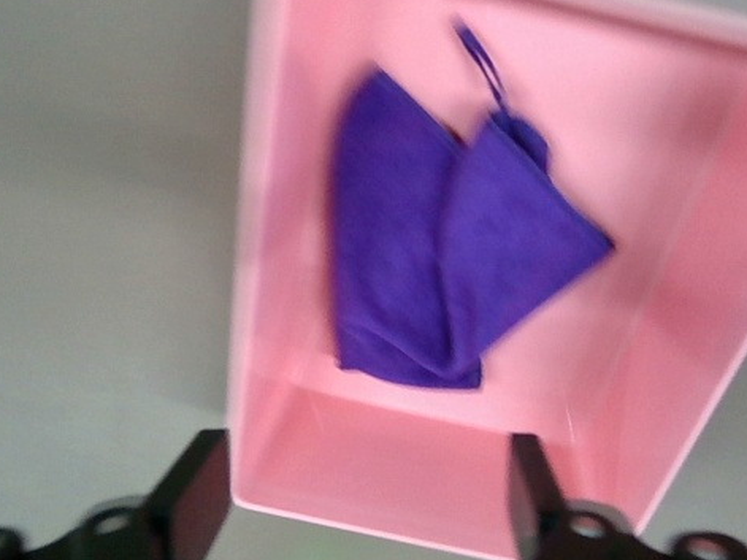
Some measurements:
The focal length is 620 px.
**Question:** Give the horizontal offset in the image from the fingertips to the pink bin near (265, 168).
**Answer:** 5.5 cm to the left.

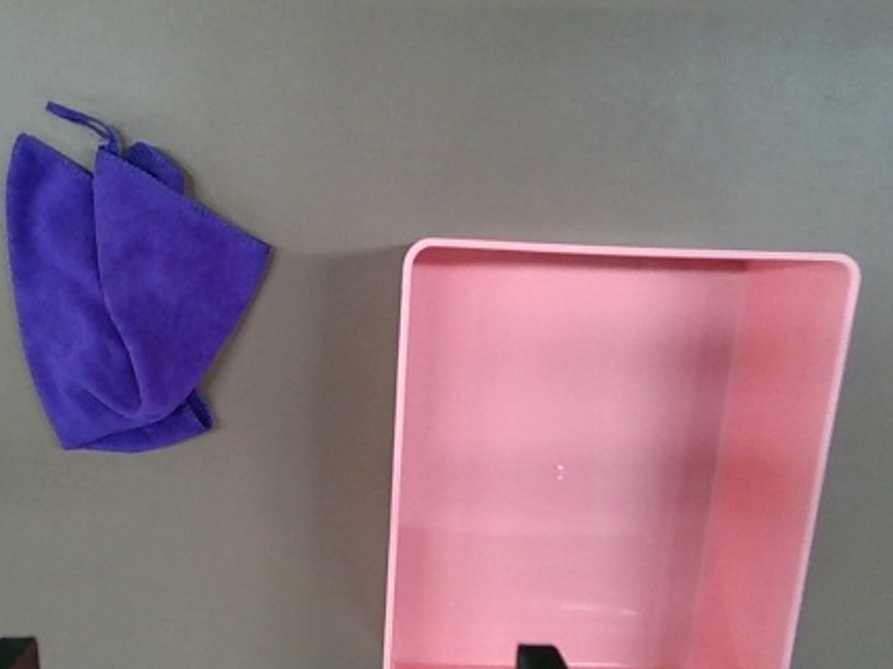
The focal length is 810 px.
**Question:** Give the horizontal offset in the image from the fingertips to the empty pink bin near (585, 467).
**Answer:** 18.2 cm to the right.

